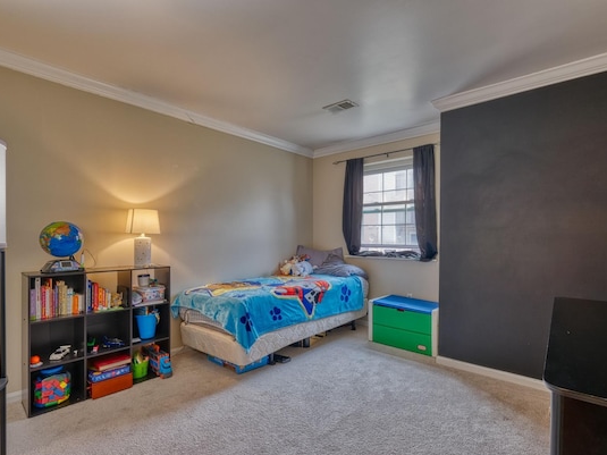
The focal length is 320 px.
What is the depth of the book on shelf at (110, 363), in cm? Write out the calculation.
Endpoints: (88, 367), (131, 357)
Actual span ≈ 33.9 cm
Span in pixels = √((131 − 88)² + (367 − 357)²) = 44 px
Depth = focal length × actual span / span in pixels = 320 × 33.9 / 44 = 246.5 cm
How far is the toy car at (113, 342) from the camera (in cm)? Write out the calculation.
Endpoints: (101, 341), (125, 345)
Actual span ≈ 20.0 cm
Span in pixels = √((125 − 101)² + (345 − 341)²) = 24 px
Depth = focal length × actual span / span in pixels = 320 × 20.0 / 24 = 266.7 cm
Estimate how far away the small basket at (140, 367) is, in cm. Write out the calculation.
Endpoints: (139, 354), (138, 380)
Actual span ≈ 21.3 cm
Span in pixels = √((139 − 138)² + (380 − 354)²) = 26 px
Depth = focal length × actual span / span in pixels = 320 × 21.3 / 26 = 262.2 cm
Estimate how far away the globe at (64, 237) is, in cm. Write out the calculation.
Endpoints: (39, 239), (83, 239)
Actual span ≈ 31.6 cm
Span in pixels = 83 − 39 = 44 px
Depth = focal length × actual span / span in pixels = 320 × 31.6 / 44 = 229.8 cm
